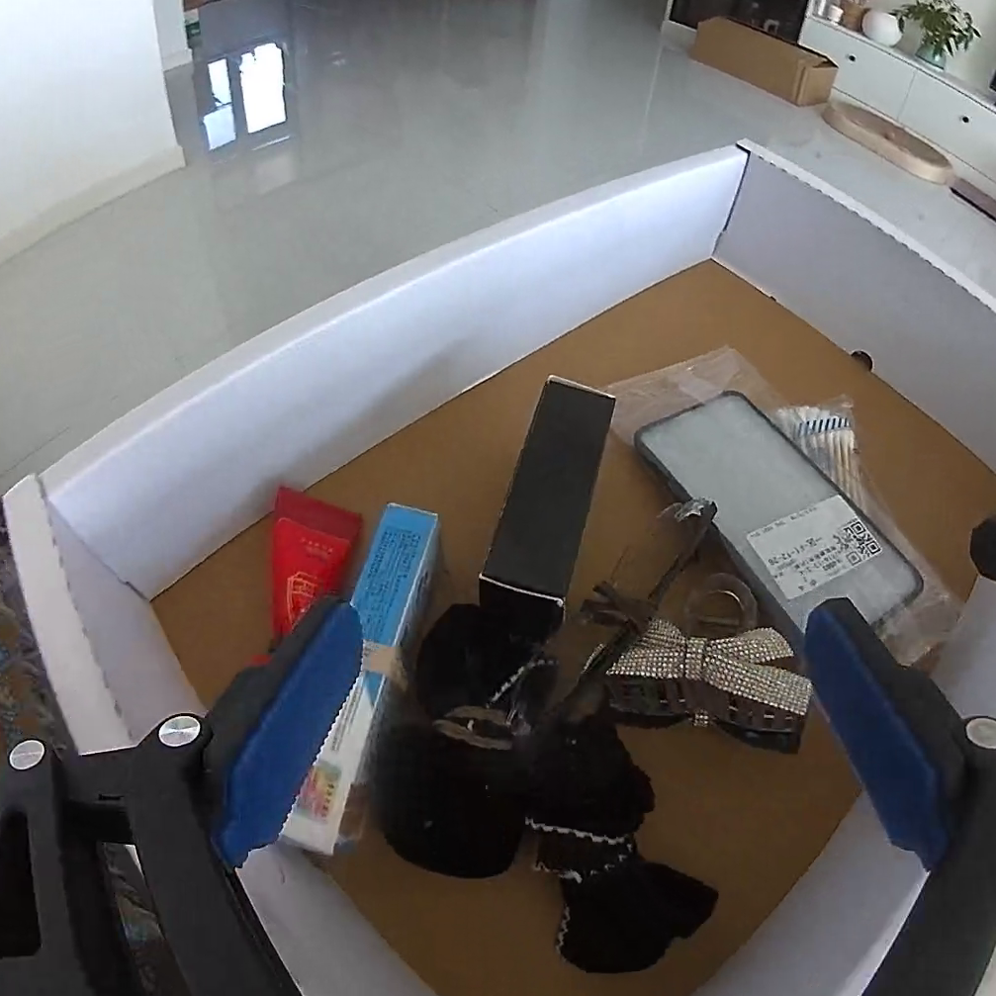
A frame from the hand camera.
Prompt: Which direction, right or left, gets the bagged phone case at (771,505) over to the red tube?
A) left
B) right
Response: A)

Prompt: Compared to the rhinestone bow, does the blue-and-white carton at (386,594) lie to the left or the right in this wrist-camera image?
A) right
B) left
Response: B)

Prompt: Does the white-walled cardboard box at (396,308) appear to the left or to the right of the black carton at (549,505) in the frame?
A) right
B) left
Response: B)

